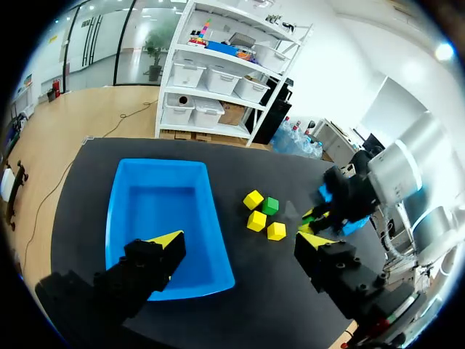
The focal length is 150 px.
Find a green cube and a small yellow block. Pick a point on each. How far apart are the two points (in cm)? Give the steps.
Green cube: at (270, 207), depth ≈ 34.6 cm
Small yellow block: at (252, 200), depth ≈ 34.2 cm
Offset across the image ≈ 4.7 cm
Depth offset = 34.6 − 34.2 = 0.4 cm
Distance = √(offset across the image² + depth offset²) = √(4.7² + 0.4²) = 4.7 cm
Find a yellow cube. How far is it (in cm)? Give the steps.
Location: (257, 219)
Edges: (253, 230), (260, 212)
Apparent size = √((260 − 253)² + (230 − 212)²) = 19 px
Real size ≈ 4.1 cm
Depth = focal length × real size / apparent size = 150 × 4.1 / 19 = 32.4 cm
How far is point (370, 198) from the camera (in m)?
0.186
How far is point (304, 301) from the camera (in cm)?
23.2
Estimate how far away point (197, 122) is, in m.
1.462
